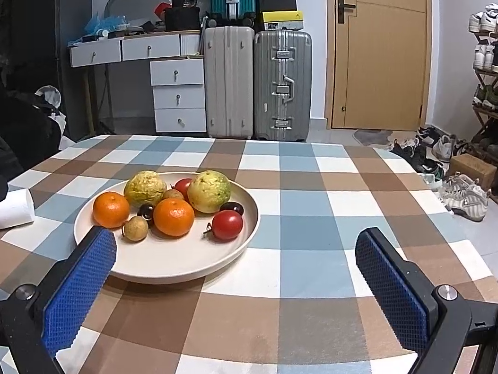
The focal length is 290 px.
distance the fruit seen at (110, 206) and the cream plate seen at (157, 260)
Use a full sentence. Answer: The Euclidean distance from the fruit seen at (110, 206) to the cream plate seen at (157, 260) measures 8.7 cm.
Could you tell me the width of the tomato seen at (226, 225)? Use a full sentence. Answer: From the image, the width of the tomato seen at (226, 225) is estimated at 3.5 cm.
